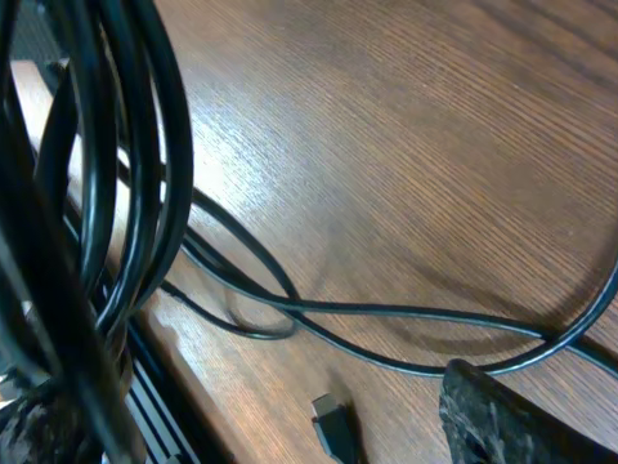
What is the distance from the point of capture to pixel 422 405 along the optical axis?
0.228 meters

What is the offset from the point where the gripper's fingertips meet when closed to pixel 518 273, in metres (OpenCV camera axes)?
(0.104, -0.015, 0.106)

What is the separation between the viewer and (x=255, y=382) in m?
0.295

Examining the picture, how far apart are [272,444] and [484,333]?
16.9 centimetres

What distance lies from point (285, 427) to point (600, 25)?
277 mm

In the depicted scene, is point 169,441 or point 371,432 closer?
point 371,432

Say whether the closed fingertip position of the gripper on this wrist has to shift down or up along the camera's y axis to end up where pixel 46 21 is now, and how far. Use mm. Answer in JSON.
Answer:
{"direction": "up", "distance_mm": 77}

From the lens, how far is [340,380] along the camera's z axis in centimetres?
25.7

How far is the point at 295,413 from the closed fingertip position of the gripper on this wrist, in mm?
202

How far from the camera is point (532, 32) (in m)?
0.193

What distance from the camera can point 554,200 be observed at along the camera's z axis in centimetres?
19.1

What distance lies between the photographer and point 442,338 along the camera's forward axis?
22.1cm

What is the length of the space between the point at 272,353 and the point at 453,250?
0.141 meters

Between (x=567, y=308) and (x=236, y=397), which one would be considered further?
(x=236, y=397)

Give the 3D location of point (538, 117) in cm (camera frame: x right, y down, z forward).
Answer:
(10.2, -5.1, 19.3)

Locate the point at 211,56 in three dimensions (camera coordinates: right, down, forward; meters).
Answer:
(-0.073, -0.131, 0.305)

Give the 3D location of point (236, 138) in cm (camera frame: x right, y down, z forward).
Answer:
(-5.2, -6.7, 29.5)

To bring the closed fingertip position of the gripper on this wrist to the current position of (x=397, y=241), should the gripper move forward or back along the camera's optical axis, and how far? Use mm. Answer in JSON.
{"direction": "forward", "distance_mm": 138}

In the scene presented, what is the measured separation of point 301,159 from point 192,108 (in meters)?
0.114

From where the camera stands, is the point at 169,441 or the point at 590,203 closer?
the point at 590,203

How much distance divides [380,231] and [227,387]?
0.172 m

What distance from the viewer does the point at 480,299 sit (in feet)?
0.689

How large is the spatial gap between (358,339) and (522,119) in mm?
143

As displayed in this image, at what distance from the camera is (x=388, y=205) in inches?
9.23

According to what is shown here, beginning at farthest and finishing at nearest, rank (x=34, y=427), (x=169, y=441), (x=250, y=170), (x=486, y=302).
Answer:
(x=169, y=441) → (x=250, y=170) → (x=486, y=302) → (x=34, y=427)

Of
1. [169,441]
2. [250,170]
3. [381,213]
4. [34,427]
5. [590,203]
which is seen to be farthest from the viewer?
[169,441]

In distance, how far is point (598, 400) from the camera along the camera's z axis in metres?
0.186
